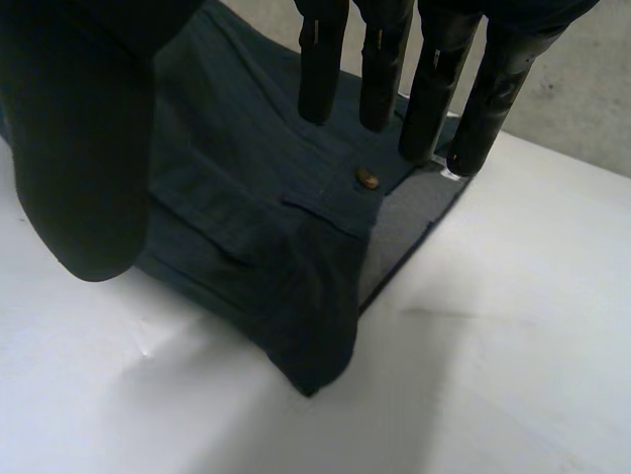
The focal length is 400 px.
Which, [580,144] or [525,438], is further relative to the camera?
[580,144]

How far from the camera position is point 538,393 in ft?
0.573

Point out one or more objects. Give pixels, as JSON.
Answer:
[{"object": "brass button", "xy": [367, 179]}]

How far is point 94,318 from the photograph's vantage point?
157mm

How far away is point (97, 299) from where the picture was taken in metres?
0.165

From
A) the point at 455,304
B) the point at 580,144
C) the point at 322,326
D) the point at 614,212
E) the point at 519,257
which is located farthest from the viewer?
the point at 580,144

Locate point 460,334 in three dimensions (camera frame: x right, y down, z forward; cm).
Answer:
(7.1, 4.7, 19.5)

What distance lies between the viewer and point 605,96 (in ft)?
1.752

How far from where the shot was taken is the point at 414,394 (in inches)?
6.29

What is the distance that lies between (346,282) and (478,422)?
0.087m

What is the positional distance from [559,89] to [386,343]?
554 mm

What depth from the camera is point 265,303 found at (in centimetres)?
18.5

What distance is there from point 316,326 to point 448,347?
0.063 metres

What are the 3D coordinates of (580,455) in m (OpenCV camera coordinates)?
(0.102, 0.084, 0.154)

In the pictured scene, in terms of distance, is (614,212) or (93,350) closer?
(93,350)

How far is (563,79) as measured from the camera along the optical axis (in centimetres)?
55.2

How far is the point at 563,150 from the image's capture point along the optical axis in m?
0.582

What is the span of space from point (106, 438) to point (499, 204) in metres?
0.329
